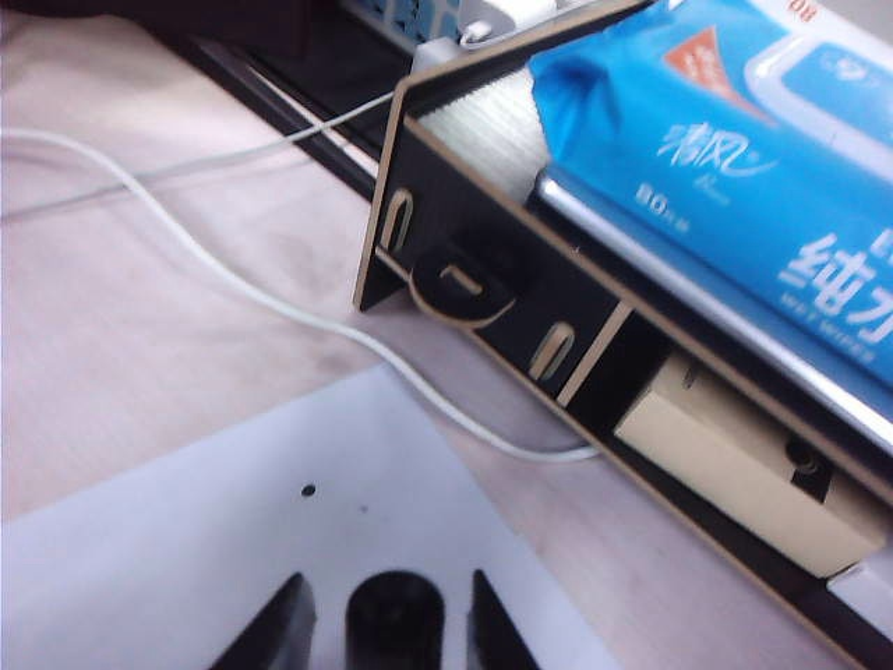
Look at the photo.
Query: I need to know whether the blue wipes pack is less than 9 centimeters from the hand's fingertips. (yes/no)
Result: No.
